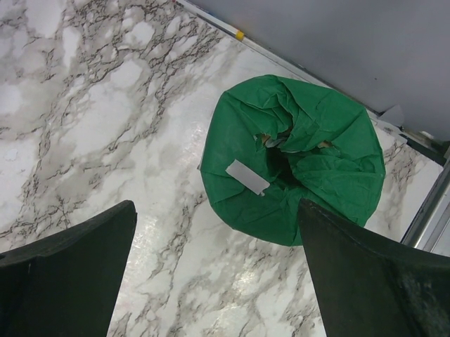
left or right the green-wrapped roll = right
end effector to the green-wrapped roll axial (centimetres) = 3.7
